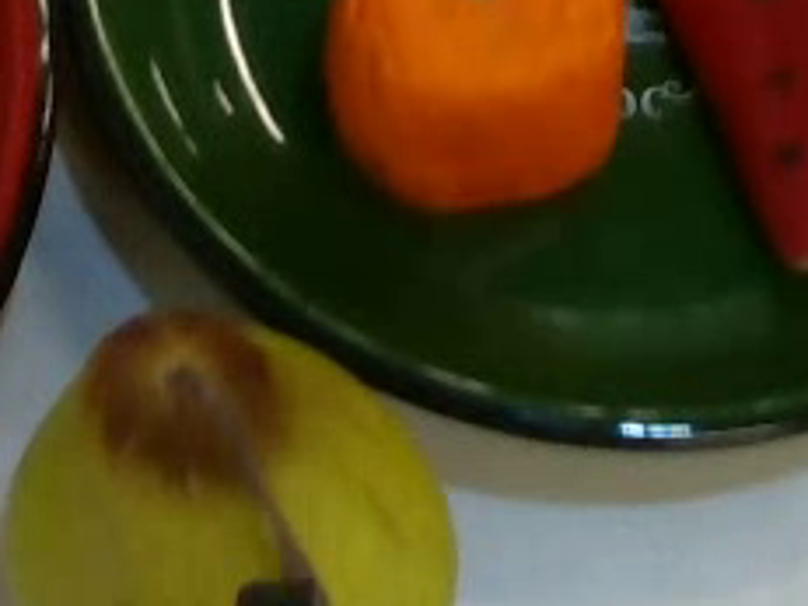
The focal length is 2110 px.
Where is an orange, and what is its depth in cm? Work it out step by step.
Pixel: (473, 61)
Edge pixels: (330, 33), (620, 33)
Size in the image = 620 - 330 = 290 px
Real size ≈ 5.5 cm
Depth = focal length × real size / size in the image = 2110 × 5.5 / 290 = 40.0 cm
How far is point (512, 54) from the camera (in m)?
0.389
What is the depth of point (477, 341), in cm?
40.6
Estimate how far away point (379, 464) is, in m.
0.346
